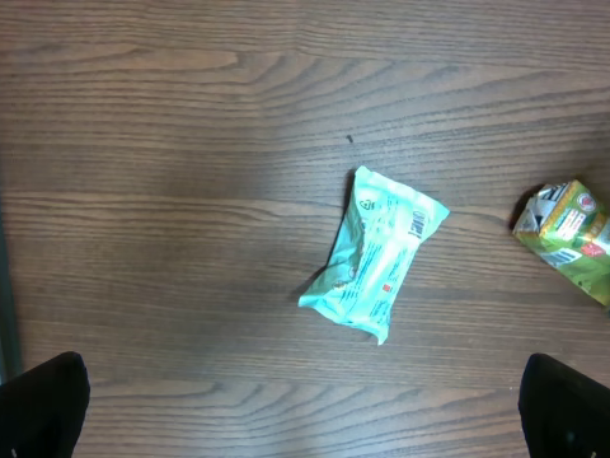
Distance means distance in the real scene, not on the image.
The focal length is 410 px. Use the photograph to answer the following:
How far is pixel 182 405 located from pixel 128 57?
11.88 inches

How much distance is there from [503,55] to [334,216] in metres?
0.198

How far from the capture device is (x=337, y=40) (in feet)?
1.132

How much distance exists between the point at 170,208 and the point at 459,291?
0.261 meters

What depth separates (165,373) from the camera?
359mm

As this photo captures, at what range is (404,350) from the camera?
36.6 cm

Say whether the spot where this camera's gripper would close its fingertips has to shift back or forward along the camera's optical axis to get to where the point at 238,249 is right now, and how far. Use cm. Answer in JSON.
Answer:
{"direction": "forward", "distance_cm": 25.9}

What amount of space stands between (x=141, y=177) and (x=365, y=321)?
0.220 metres

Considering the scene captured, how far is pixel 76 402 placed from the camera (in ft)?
0.296

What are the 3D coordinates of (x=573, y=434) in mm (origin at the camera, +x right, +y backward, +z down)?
(48, -73, 37)

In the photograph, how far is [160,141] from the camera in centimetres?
34.5

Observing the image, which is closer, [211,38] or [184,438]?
[211,38]

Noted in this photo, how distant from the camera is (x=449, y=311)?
36.5cm

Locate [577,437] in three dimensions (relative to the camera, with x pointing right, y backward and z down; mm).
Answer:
(48, -73, 37)

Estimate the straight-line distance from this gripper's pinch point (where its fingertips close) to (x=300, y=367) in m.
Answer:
0.282

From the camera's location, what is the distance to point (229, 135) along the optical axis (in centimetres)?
34.7

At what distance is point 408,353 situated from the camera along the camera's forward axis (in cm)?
36.6

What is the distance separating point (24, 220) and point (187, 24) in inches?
8.49

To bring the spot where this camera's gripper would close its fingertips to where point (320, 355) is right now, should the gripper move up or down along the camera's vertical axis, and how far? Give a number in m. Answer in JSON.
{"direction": "down", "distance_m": 0.077}

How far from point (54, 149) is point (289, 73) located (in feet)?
0.683

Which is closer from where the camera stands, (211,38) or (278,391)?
(211,38)

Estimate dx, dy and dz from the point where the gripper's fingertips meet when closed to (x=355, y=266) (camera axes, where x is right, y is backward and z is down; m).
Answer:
(0.042, -0.234, -0.004)

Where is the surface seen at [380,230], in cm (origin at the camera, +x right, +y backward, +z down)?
(5.9, -32.6, 0.2)

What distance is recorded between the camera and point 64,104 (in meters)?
0.340
